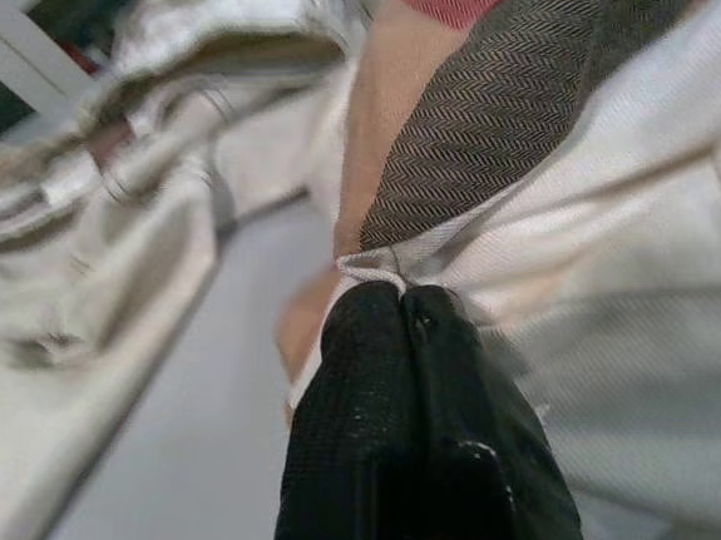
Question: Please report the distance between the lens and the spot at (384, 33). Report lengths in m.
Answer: About 0.104 m.

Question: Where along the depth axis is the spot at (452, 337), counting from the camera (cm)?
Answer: Looks like 7.4 cm.

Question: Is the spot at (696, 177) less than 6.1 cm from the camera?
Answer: no

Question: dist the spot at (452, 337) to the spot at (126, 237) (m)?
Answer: About 0.223 m apart.

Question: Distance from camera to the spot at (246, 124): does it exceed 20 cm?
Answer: yes

